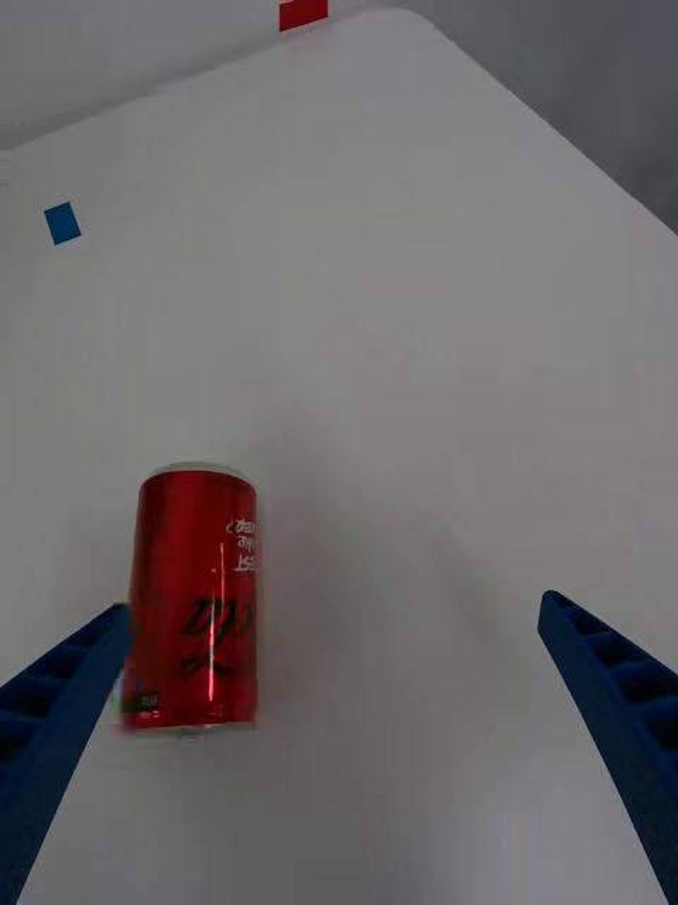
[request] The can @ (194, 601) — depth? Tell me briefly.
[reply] The distance between the lens and the can @ (194, 601) is 21.1 cm.
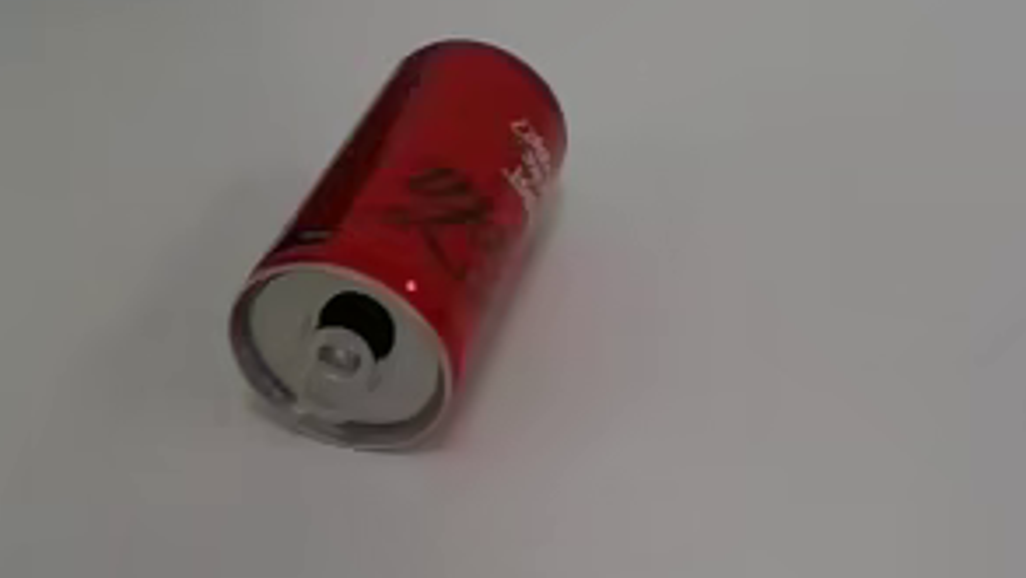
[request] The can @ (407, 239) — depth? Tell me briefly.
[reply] The distance between the lens and the can @ (407, 239) is 29.9 cm.
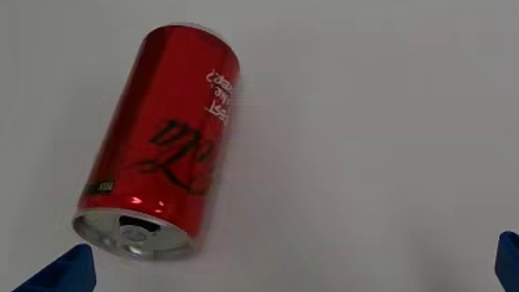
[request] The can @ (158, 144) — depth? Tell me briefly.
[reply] The distance between the lens and the can @ (158, 144) is 23.0 cm.
